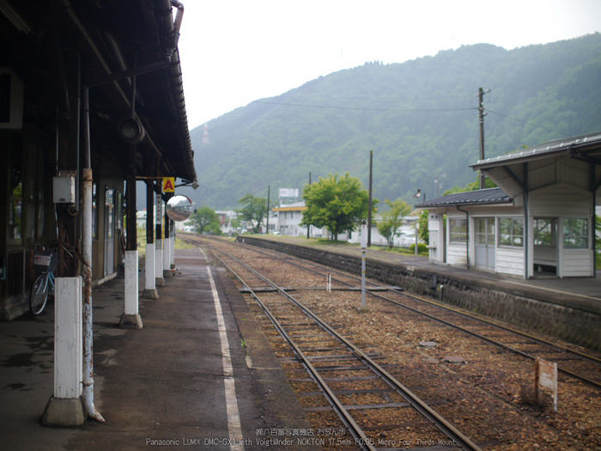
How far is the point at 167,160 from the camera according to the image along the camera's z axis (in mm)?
12898

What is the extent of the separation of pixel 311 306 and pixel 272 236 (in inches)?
1614

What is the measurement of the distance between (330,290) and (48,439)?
10485 millimetres

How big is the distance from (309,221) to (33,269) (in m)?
31.3

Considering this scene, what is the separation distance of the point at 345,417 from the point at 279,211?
221ft

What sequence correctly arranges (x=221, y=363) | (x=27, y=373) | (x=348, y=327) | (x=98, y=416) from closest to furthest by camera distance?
(x=98, y=416) < (x=27, y=373) < (x=221, y=363) < (x=348, y=327)

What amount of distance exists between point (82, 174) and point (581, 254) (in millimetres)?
14215

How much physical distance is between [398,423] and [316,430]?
0.90 metres

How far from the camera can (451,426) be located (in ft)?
13.7

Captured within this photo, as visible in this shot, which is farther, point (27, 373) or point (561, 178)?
point (561, 178)

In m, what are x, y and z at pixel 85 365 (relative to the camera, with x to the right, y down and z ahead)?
(-1.92, 1.25, 3.79)

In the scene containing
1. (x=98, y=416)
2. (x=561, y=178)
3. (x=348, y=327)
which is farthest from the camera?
(x=561, y=178)

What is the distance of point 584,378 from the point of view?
5785 millimetres

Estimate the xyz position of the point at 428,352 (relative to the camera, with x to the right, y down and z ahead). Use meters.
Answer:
(2.09, 2.07, 6.93)

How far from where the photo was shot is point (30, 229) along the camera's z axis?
737cm

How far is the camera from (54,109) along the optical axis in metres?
6.07

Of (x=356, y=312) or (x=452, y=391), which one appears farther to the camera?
(x=356, y=312)

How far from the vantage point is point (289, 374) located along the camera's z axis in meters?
5.85

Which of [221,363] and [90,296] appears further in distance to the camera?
[221,363]

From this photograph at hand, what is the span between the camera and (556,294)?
920 centimetres

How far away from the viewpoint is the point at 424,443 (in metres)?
3.98

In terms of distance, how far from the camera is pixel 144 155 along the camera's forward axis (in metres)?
11.3

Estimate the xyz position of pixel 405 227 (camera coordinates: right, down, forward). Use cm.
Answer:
(1166, 19, 4709)
